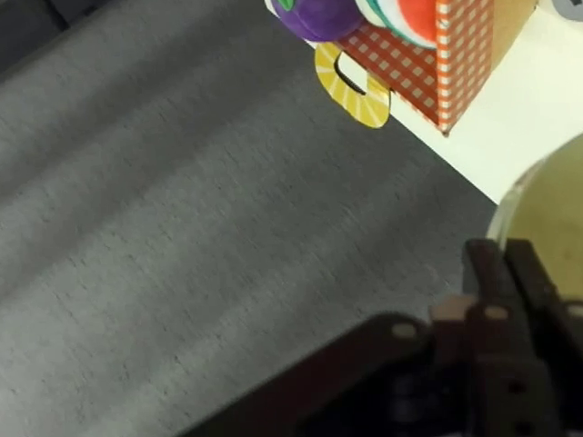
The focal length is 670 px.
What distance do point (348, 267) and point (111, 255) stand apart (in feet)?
1.334

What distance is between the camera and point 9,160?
130.2 centimetres

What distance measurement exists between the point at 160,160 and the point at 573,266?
1142 mm

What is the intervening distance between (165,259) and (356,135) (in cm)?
40.8

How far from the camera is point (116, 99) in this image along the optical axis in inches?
52.99

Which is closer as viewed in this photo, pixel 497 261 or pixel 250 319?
pixel 497 261

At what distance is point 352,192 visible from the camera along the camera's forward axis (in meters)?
1.188

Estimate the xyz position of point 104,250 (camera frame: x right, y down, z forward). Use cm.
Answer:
(-31.7, 5.4, 119.6)

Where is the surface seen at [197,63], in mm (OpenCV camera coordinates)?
(-186, -315, 1372)

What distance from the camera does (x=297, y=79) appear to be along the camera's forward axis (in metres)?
1.321

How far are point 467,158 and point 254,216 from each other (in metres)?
0.625

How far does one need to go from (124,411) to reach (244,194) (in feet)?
1.324

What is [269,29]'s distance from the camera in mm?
1395

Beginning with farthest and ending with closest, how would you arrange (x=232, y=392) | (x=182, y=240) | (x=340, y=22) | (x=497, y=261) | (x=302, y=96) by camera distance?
(x=302, y=96) → (x=182, y=240) → (x=232, y=392) → (x=340, y=22) → (x=497, y=261)

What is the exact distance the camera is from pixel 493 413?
9.0 centimetres

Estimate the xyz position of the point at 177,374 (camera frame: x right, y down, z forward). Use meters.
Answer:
(-0.174, 0.244, 1.082)

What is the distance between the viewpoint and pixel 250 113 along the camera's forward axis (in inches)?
51.04

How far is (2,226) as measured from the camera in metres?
1.239

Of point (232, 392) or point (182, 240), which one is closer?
point (232, 392)

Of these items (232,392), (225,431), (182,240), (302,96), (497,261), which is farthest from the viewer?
(302,96)

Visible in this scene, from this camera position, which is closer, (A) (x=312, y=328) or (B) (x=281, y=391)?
(B) (x=281, y=391)

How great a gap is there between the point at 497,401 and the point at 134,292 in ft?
3.615

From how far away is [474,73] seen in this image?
1.198ft
